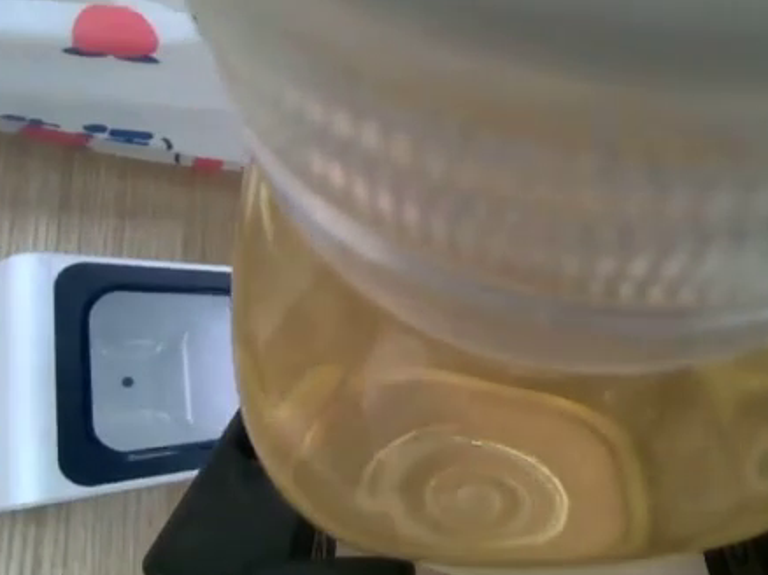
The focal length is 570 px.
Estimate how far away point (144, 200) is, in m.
0.318
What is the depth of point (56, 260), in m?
0.221
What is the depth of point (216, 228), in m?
0.353
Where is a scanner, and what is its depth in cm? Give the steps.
Location: (90, 377)
Edges: (98, 258), (98, 495)
Size in the image = 495 - 258 = 237 px
Actual size ≈ 9.3 cm
Distance from the camera = focal length * actual size / size in the image = 570 * 9.3 / 237 = 22.4 cm
